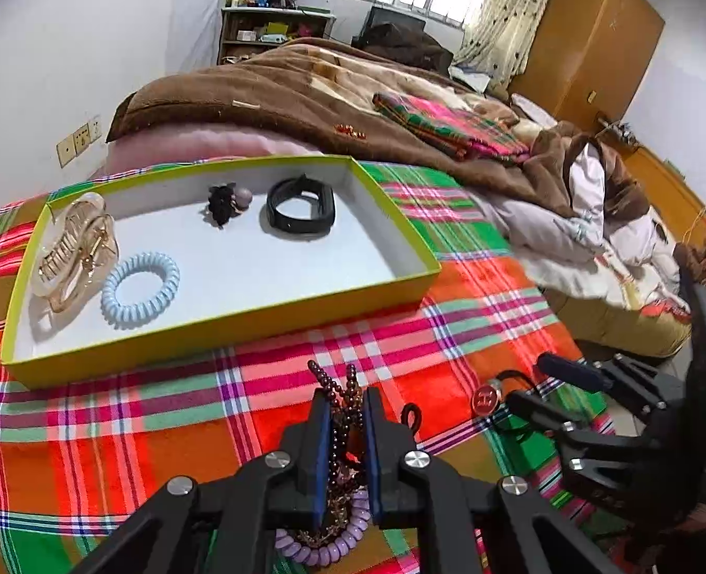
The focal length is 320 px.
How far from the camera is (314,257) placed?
22.7 centimetres

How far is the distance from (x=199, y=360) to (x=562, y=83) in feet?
7.75

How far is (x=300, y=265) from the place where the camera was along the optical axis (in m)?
0.22

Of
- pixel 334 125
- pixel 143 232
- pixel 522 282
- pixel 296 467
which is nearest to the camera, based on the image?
pixel 296 467

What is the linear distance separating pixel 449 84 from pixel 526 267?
1363mm

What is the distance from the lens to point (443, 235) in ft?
0.96

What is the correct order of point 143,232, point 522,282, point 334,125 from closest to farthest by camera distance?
point 143,232 → point 522,282 → point 334,125

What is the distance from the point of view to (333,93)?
1.917 ft

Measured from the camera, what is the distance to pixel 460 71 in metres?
1.94

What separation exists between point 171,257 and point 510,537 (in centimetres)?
23.0

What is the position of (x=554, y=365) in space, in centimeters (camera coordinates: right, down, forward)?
(14.7, 5.3, 19.4)

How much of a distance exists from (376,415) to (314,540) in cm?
7.4

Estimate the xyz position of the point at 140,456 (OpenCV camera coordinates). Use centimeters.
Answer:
(-10.3, 7.9, 11.3)

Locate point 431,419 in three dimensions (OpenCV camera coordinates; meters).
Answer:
(0.046, 0.075, 0.168)

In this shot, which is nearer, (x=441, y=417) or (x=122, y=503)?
(x=122, y=503)

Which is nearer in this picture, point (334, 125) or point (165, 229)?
point (165, 229)

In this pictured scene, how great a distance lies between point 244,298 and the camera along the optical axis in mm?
189

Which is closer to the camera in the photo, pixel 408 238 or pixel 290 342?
pixel 290 342

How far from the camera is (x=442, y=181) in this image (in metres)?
0.37

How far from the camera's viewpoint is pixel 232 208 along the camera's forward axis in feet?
0.76

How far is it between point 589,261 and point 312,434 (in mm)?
772

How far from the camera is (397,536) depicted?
12.0 centimetres

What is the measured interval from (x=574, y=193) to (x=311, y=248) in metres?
0.81
